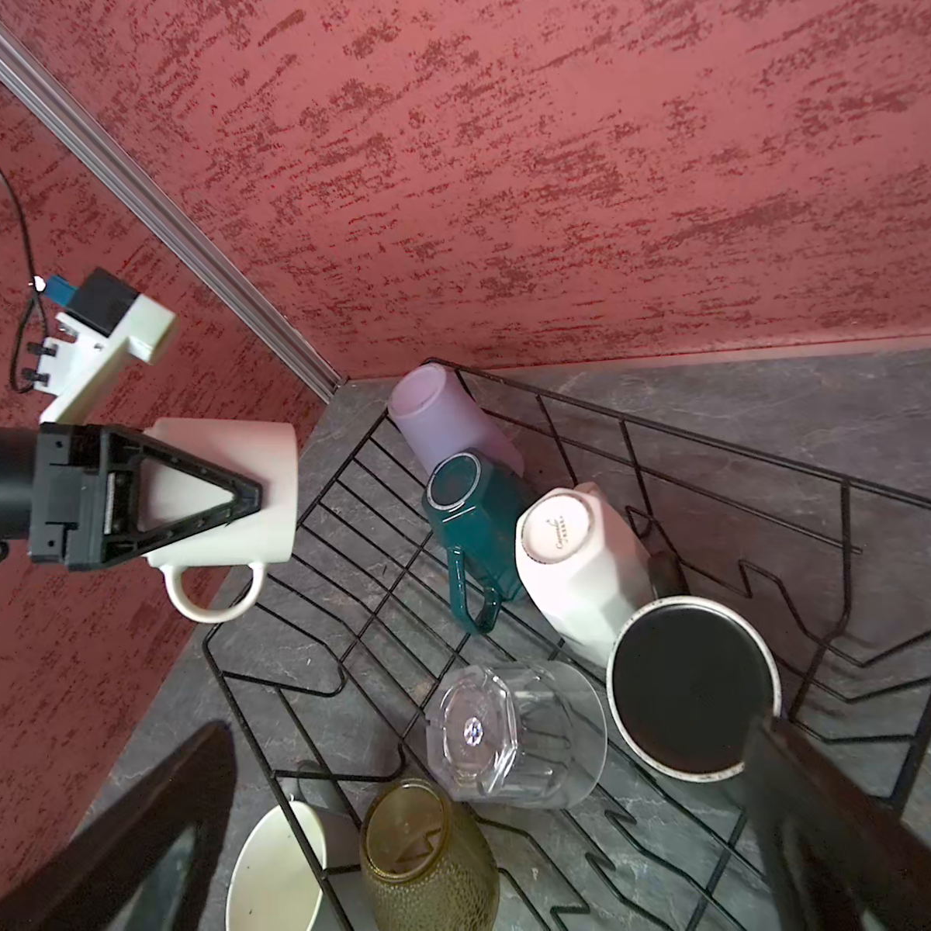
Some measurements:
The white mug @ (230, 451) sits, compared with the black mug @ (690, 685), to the left in the photo.
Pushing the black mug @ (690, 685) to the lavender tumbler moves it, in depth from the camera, farther
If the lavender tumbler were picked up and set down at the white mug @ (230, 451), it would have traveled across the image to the left.
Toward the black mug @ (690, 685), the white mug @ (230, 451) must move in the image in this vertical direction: down.
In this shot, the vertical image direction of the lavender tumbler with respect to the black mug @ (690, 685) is up.
